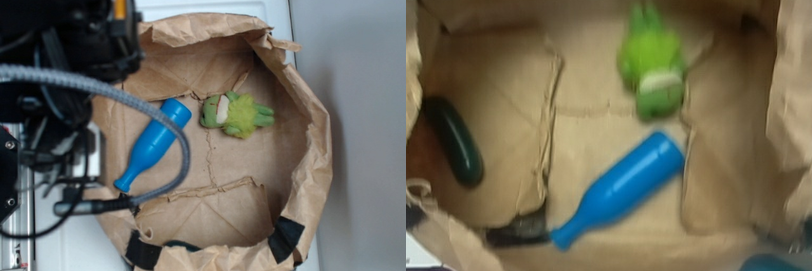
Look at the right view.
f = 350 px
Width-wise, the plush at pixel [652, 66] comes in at 4.8 centimeters.
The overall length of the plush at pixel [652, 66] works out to 8.6 centimeters.
